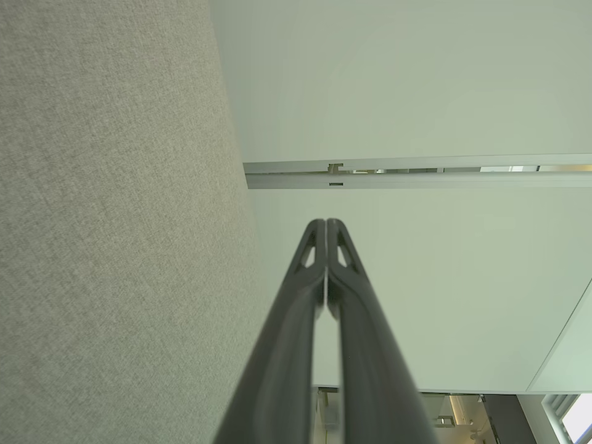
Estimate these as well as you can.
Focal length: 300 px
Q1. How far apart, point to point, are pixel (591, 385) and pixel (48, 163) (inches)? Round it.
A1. 72 in

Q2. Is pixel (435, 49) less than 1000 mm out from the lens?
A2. yes

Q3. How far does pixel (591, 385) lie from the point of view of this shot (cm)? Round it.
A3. 114 cm

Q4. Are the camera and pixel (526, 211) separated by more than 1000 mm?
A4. no

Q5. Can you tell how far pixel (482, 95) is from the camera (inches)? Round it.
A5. 23 in

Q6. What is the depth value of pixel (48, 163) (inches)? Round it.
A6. 6 in

